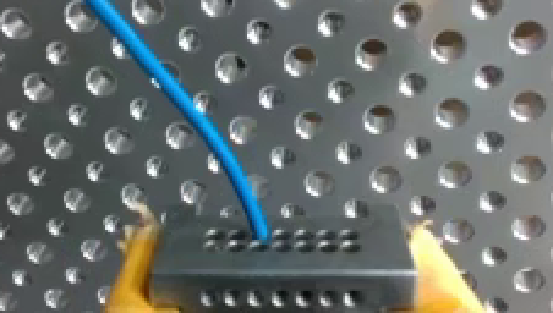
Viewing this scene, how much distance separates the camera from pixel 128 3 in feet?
0.671

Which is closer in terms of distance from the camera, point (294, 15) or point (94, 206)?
point (294, 15)

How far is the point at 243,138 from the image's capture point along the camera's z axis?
0.732 ft

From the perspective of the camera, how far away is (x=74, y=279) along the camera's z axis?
10.19 inches

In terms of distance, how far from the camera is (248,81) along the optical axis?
21.2 cm

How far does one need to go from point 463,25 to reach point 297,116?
0.053 meters

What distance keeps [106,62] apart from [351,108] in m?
0.072

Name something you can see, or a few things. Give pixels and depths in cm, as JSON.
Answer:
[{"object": "connector", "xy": [287, 257], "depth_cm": 11.4}]

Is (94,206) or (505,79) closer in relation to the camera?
(505,79)

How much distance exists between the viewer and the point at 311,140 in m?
0.218

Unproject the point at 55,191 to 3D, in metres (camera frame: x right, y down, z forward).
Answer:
(-0.072, 0.012, 0.240)

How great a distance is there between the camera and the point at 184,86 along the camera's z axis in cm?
21.5

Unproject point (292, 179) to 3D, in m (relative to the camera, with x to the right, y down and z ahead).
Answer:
(0.005, 0.007, 0.226)

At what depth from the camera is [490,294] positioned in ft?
0.778

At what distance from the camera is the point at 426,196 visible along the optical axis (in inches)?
8.92

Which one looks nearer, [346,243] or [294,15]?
[346,243]

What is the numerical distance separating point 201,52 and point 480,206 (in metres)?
0.095
